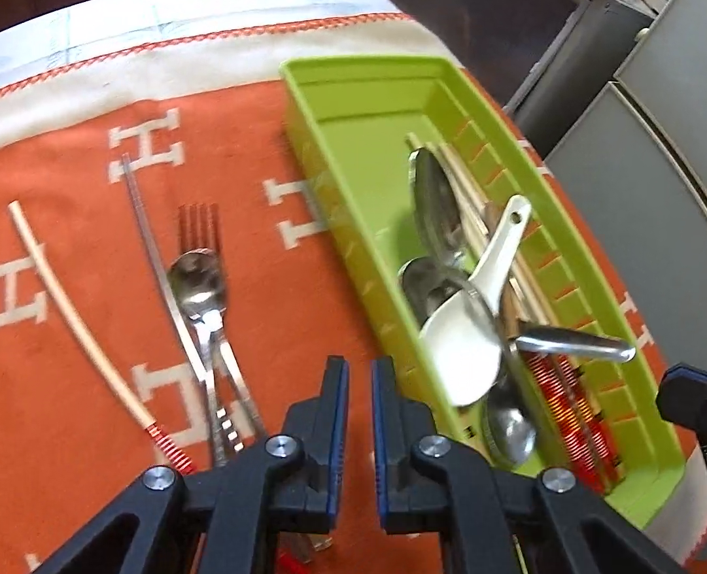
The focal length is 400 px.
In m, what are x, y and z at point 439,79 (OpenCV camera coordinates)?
(0.059, -0.141, 0.245)

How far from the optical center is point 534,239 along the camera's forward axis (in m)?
0.214

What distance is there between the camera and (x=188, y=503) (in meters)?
0.069

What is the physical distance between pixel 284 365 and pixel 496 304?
4.18 inches

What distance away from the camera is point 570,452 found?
0.587 feet

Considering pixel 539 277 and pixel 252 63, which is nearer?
pixel 539 277

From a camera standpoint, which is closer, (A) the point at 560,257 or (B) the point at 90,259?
(B) the point at 90,259

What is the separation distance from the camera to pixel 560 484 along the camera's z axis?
63mm

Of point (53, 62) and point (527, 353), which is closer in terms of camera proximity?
point (527, 353)

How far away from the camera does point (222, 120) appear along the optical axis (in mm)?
223

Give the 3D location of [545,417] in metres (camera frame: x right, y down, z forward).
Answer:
(0.098, 0.069, 0.185)

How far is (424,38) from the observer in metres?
0.316

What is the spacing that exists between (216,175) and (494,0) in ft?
2.057

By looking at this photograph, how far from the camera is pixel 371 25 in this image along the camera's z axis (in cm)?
30.1

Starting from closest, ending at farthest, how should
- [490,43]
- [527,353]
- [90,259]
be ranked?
[90,259], [527,353], [490,43]

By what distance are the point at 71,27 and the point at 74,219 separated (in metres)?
0.234

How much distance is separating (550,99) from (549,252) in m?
0.495

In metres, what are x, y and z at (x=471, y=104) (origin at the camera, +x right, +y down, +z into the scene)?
(0.075, -0.114, 0.228)

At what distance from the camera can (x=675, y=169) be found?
0.402m

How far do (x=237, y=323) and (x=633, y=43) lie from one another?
0.687 metres

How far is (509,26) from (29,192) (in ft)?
2.287

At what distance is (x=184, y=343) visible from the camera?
16.6 centimetres

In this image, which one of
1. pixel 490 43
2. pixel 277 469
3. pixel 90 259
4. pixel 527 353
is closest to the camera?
pixel 277 469
